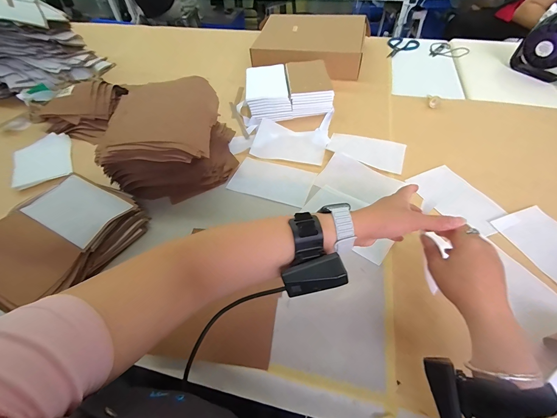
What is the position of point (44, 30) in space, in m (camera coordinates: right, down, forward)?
(-0.756, -0.578, 0.876)

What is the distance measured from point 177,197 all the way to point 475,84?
3.006ft

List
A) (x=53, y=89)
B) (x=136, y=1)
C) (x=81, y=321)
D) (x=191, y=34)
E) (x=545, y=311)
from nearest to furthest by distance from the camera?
(x=81, y=321) < (x=545, y=311) < (x=53, y=89) < (x=191, y=34) < (x=136, y=1)

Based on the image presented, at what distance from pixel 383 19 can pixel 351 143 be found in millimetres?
2310

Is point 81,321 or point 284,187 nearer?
point 81,321

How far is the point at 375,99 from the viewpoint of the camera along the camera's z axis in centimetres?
79.8

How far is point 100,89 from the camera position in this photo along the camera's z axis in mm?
742

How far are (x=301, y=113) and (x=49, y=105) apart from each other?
0.749 m

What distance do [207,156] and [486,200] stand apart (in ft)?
1.828

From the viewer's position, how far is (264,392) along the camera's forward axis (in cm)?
35.8

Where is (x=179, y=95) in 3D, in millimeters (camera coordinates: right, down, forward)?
(-229, -262, 627)

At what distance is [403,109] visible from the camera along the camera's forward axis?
29.78 inches

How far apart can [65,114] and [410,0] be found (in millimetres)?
2246

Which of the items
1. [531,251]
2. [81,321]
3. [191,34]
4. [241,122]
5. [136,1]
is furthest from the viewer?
[136,1]

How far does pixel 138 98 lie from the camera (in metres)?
0.595

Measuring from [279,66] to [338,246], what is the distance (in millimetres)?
660

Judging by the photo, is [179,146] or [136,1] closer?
[179,146]

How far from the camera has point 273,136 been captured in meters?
0.690

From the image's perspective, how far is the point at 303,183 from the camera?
603 mm

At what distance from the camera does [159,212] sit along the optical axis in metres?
0.575

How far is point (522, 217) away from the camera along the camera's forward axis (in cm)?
49.9

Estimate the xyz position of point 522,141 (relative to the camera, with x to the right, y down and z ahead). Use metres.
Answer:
(0.583, -0.162, 0.648)

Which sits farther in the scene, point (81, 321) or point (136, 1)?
point (136, 1)
